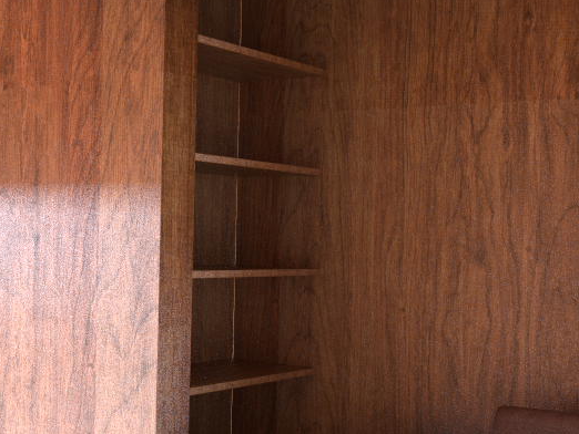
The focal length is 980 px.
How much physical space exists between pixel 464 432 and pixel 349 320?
0.61 m

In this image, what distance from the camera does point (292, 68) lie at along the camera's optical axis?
362 cm

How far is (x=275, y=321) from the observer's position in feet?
12.7

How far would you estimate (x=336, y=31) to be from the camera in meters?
3.73

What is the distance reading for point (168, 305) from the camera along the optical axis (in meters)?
3.10

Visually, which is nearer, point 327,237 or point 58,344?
point 58,344

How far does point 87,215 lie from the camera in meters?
3.28

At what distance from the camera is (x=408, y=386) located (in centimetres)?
349

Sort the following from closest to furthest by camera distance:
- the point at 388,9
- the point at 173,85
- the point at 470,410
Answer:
the point at 173,85, the point at 470,410, the point at 388,9

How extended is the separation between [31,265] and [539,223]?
1.72 metres

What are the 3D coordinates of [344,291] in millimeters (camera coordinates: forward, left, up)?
(3672, -206, -281)

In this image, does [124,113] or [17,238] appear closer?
[124,113]

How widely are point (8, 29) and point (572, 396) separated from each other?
7.53ft

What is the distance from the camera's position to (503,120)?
3301 millimetres

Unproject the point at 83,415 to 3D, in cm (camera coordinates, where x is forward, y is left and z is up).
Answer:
(326, 67, -65)

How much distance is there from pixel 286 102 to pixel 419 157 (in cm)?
65

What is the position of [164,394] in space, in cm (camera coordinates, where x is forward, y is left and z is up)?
(309, 39, -56)

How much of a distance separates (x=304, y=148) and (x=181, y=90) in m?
0.78

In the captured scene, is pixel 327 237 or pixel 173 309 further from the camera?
pixel 327 237

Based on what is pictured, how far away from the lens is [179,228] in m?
3.14

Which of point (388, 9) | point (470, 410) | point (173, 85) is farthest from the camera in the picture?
point (388, 9)

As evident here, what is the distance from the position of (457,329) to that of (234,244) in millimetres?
1053

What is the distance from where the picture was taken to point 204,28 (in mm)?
3852
